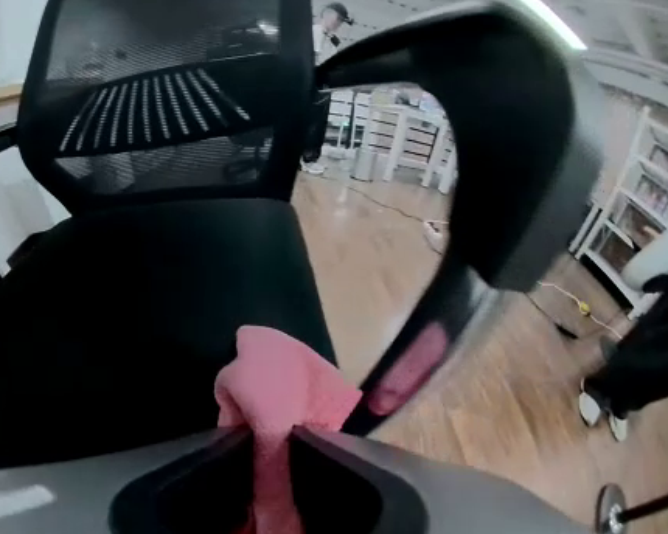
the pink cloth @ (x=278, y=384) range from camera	10.0 centimetres
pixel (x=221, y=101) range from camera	27.6 centimetres
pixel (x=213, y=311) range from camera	19.8 centimetres
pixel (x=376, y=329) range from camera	81.9 centimetres
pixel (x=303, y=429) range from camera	8.9 centimetres
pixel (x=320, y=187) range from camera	201.6 centimetres
